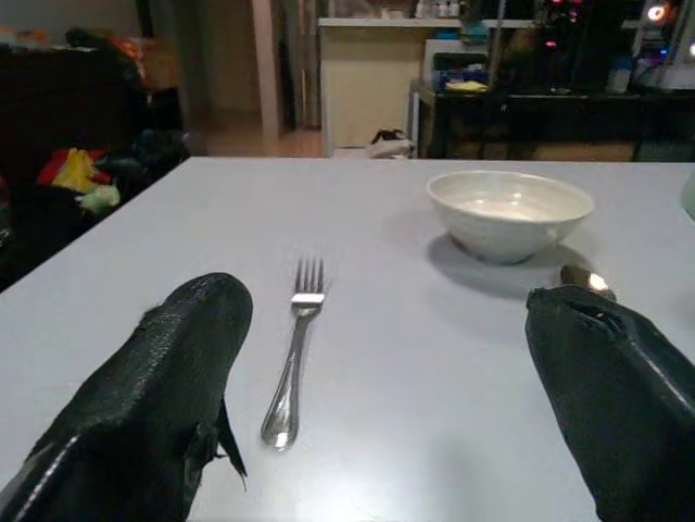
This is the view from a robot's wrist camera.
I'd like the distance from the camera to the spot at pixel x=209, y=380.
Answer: About 7.7 cm.
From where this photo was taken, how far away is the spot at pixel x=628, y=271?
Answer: About 40.1 cm.
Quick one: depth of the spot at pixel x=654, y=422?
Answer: About 6.4 cm.
